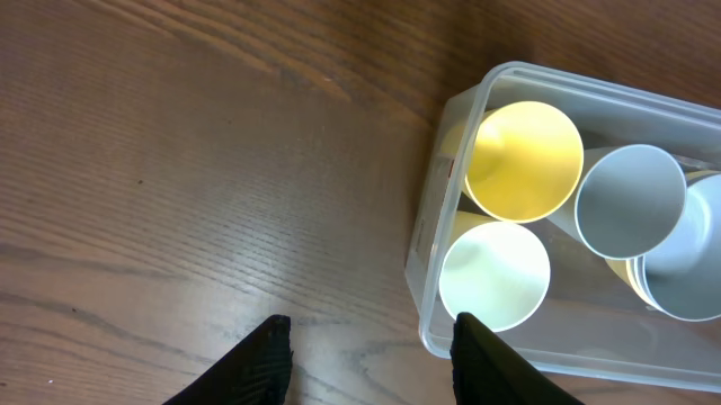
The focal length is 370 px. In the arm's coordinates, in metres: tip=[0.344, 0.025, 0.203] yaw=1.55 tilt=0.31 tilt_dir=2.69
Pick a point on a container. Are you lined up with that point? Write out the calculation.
Container: at (594, 333)
Spot straight below the gripper: (328, 199)
Offset right in the picture ≈ 0.261 m
Offset up in the picture ≈ -0.140 m
Picture right, in the arm's axes = (cos(yaw), sin(yaw)) = (cos(1.55), sin(1.55)) = (0.021, 1.000)
Picture up, in the arm's axes = (-sin(yaw), cos(yaw)) = (-1.000, 0.021)
Move = offset right × picture right + offset up × picture up = 0.261 × (0.021, 1.000) + (-0.140) × (-1.000, 0.021) = (0.145, 0.258) m
Goal = tip + move = (0.344, 0.025) + (0.145, 0.258) = (0.489, 0.283) m
Distance to move = √(0.145² + 0.258²) = 0.296 m
Lined up (within 0.02 m)? 0.296 ≥ 0.02, so no
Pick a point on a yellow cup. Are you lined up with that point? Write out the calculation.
Yellow cup: at (526, 163)
Spot straight below the gripper: (328, 199)
Offset right in the picture ≈ 0.145 m
Offset up in the picture ≈ 0.032 m
Picture right, in the arm's axes = (cos(yaw), sin(yaw)) = (cos(1.55), sin(1.55)) = (0.021, 1.000)
Picture up, in the arm's axes = (-sin(yaw), cos(yaw)) = (-1.000, 0.021)
Move = offset right × picture right + offset up × picture up = 0.145 × (0.021, 1.000) + 0.032 × (-1.000, 0.021) = (-0.029, 0.146) m
Goal = tip + move = (0.344, 0.025) + (-0.029, 0.146) = (0.315, 0.171) m
Distance to move = √((-0.029)² + 0.146²) = 0.149 m
Lined up (within 0.02 m)? 0.149 ≥ 0.02, so no
